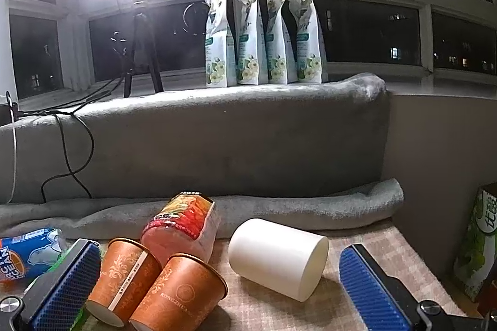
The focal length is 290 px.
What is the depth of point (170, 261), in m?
0.277
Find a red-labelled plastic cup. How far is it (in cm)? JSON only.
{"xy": [186, 230], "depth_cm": 30.3}
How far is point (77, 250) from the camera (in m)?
0.093
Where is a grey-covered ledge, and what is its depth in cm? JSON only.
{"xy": [169, 143], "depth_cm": 41.6}
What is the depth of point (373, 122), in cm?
39.3
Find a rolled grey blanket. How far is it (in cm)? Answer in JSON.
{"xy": [111, 217], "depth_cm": 41.0}
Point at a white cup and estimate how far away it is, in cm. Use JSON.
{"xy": [277, 265], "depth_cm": 26.7}
